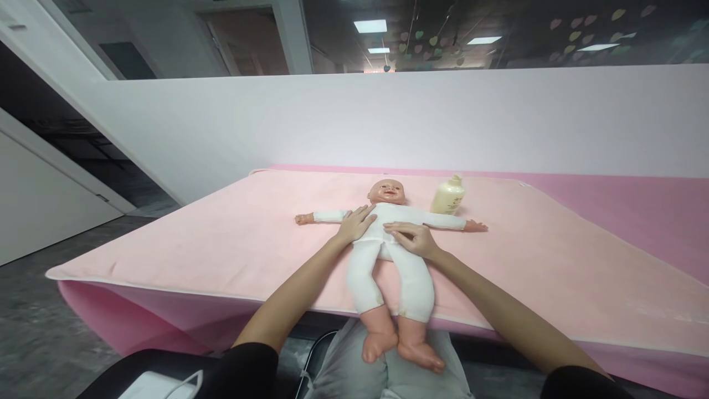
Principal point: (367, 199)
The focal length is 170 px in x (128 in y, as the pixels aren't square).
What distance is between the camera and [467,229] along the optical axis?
0.47 m

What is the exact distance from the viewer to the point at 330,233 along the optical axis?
0.47 meters

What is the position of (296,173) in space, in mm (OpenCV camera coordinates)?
(-342, -168, 826)

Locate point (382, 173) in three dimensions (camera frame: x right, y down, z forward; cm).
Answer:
(7.1, -17.0, 83.6)

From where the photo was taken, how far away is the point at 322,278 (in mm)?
321

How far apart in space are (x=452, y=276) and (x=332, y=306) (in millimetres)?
227

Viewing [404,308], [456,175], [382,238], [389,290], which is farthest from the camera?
[456,175]

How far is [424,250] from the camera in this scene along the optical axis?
320 mm

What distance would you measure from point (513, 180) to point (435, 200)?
544 mm

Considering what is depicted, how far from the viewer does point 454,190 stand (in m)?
0.46

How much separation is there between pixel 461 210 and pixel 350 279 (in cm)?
42.8

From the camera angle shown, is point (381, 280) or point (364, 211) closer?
point (381, 280)

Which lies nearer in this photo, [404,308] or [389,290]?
[404,308]

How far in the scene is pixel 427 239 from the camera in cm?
33.2

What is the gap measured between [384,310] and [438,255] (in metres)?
0.15

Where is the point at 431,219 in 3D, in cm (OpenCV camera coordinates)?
(17.0, 6.7, 46.5)

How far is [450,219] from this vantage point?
463 mm

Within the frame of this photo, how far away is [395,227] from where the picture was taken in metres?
0.36

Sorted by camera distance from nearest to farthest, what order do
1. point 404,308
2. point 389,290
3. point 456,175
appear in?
point 404,308 → point 389,290 → point 456,175

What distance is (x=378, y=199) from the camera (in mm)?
491

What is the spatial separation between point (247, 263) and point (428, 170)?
863 mm

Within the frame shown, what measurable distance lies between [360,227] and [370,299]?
18.7 centimetres
